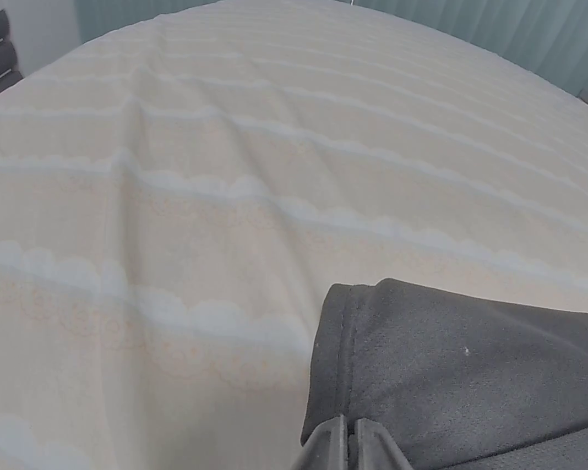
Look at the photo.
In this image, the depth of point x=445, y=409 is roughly 4 in.
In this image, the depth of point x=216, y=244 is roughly 6 in.
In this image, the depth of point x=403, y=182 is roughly 7 in.
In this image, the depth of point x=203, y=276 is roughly 5 in.
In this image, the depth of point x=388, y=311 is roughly 5 in.
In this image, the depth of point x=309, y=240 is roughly 6 in.
